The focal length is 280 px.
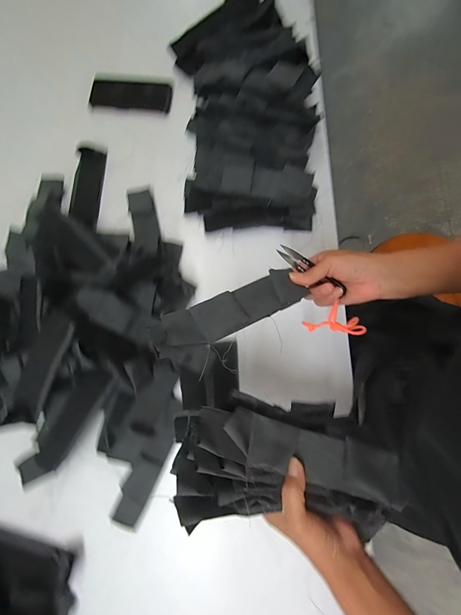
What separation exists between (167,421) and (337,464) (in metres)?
0.274

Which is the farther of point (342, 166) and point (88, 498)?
point (342, 166)

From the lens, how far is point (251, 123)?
48.6 cm

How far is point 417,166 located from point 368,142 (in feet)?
0.854

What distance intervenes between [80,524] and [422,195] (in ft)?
5.550

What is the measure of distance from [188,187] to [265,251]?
0.196 metres

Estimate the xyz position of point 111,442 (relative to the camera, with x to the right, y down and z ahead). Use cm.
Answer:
(-18.0, 20.4, 42.7)

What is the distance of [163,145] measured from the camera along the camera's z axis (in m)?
0.568

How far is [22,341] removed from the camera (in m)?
0.452

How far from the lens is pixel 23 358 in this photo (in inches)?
17.14

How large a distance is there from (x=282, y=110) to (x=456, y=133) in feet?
4.981

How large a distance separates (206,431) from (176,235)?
0.369 m

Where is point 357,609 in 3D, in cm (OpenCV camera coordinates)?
(10.8, 25.6, 24.0)

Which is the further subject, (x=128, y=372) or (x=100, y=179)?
(x=100, y=179)

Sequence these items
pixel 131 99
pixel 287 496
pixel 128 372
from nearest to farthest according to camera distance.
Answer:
pixel 287 496 < pixel 128 372 < pixel 131 99

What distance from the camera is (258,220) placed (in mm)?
509

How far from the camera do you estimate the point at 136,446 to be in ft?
1.409

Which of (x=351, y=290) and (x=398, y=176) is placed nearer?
(x=351, y=290)

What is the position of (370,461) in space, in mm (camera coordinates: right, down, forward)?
(130, 143, 263)

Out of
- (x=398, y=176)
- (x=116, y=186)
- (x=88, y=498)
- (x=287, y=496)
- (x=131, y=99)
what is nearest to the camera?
(x=287, y=496)

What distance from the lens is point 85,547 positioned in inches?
17.27

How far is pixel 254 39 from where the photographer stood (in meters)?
0.533

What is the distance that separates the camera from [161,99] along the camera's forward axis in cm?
59.5
